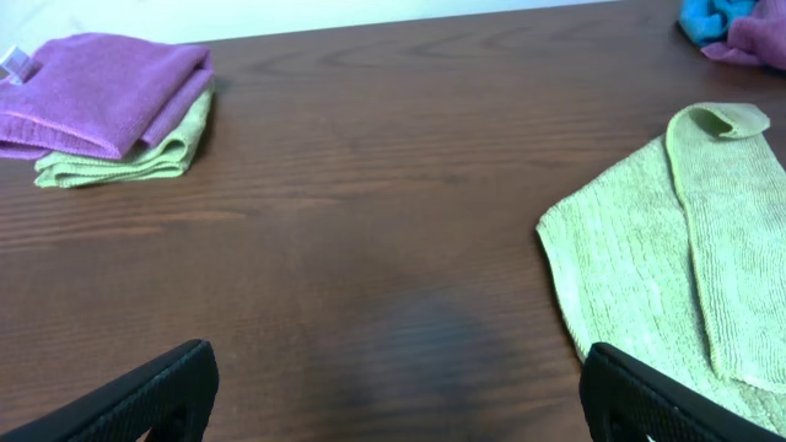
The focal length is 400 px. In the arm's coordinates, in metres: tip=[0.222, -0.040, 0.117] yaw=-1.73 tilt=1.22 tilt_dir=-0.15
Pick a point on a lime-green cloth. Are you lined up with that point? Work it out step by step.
Lime-green cloth: at (66, 171)
Going straight down, the gripper lands: below the image
Offset right in the image: about -0.263 m
Offset up in the image: about 0.203 m
Image right, in the arm's axes = (cos(yaw), sin(yaw)) = (cos(-1.73), sin(-1.73)) = (-0.159, -0.987)
Image up, in the arm's axes = (-sin(yaw), cos(yaw)) = (0.987, -0.159)
Move = offset right * image right + offset up * image up = -0.263 * (-0.159, -0.987) + 0.203 * (0.987, -0.159) = (0.242, 0.227) m
Target = tip + move = (0.222, -0.040) + (0.242, 0.227) = (0.464, 0.187) m
Length of the move = sqrt(0.242^2 + 0.227^2) = 0.332 m
Lined up (within 0.02 m)? 0.332 >= 0.02, so no
